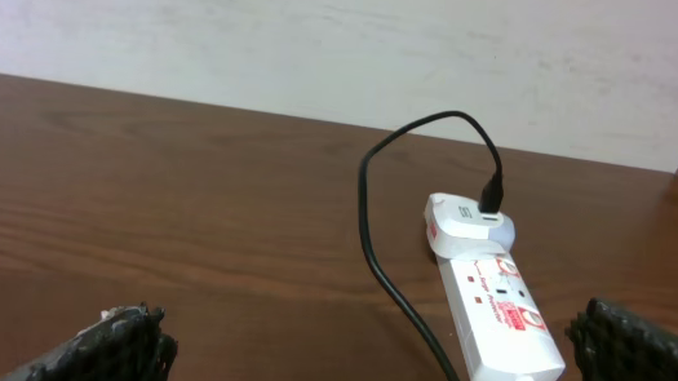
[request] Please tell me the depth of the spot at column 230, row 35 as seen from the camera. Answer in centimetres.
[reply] I'd estimate 56.0 centimetres.
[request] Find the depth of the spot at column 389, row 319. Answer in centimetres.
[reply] Depth: 31.0 centimetres.
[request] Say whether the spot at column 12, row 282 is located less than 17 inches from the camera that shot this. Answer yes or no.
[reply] Yes.
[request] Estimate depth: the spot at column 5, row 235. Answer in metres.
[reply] It's roughly 0.338 metres from the lens.
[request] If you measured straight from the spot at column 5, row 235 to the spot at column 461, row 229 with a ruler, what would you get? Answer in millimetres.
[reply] Somewhere around 361 millimetres.
